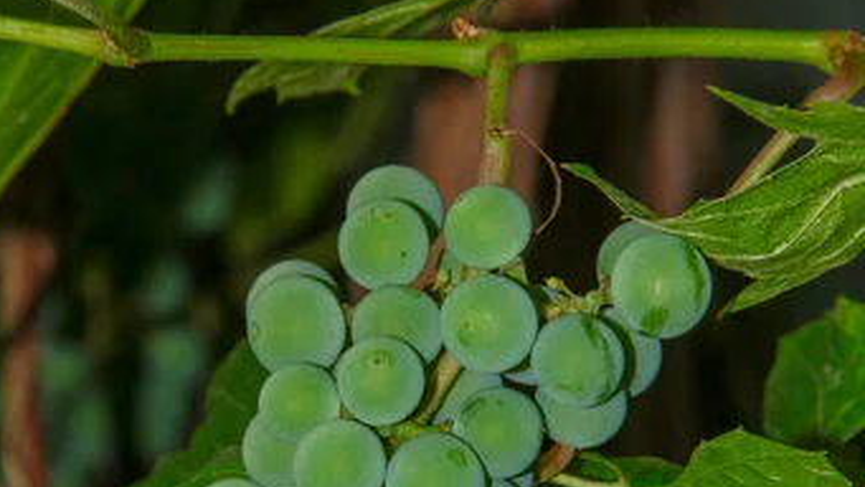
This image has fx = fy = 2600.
What distance separates the spot at pixel 807,209 from the unripe green grape at 660,285 in millimetres?
Answer:
23 millimetres
At what distance from the camera does the unripe green grape at 660,285 appear in millimetres?
Answer:
350 millimetres
What is the distance between the camera and the spot at pixel 508,424 in millimetres?
Answer:
346 millimetres
Along the viewing direction, how far away is the spot at pixel 807,209 in millimetres?
Answer:
353 millimetres
Depth to the spot at pixel 485,445, please. (in millimetres)
Answer:
346 millimetres
